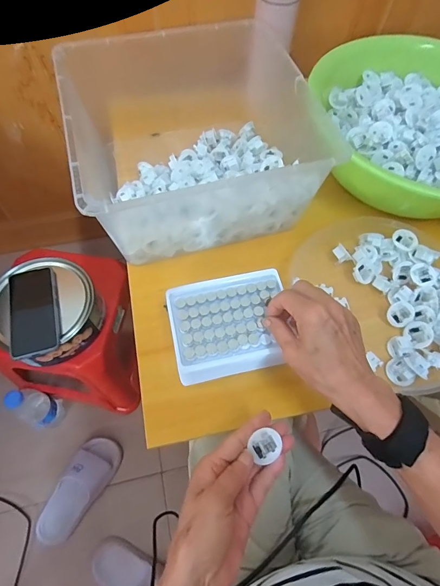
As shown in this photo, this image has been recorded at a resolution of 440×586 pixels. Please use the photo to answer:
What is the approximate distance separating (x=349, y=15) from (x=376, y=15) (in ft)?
0.189

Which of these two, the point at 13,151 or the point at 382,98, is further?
the point at 13,151

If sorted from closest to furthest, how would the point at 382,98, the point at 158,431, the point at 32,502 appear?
the point at 158,431
the point at 382,98
the point at 32,502

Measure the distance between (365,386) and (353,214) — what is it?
33.0cm

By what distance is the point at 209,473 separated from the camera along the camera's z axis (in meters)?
0.298

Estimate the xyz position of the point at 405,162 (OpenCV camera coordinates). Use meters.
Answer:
(0.248, -0.175, 0.473)

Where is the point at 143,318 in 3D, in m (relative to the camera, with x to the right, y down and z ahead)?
(-0.096, 0.032, 0.447)

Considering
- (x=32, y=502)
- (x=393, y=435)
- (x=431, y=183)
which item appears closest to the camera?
(x=393, y=435)

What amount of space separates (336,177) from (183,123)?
0.278 m

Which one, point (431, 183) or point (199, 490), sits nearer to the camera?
point (199, 490)

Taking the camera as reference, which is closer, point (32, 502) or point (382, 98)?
point (382, 98)

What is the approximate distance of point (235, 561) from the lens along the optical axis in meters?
0.275

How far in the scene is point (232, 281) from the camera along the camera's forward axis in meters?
0.412

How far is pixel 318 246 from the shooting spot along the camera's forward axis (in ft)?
1.601

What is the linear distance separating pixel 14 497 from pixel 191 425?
2.234 ft

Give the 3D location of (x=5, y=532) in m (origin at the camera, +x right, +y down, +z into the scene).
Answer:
(-0.467, 0.521, 0.770)

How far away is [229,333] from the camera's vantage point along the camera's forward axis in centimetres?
37.2

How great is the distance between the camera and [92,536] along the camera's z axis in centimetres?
75.7

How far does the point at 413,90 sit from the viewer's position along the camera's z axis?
0.540 m

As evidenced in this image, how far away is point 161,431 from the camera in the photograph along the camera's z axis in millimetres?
389

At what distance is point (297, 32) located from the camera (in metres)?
0.671

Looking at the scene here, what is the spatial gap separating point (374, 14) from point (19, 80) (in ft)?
2.241

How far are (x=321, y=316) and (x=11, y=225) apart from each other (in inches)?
38.43
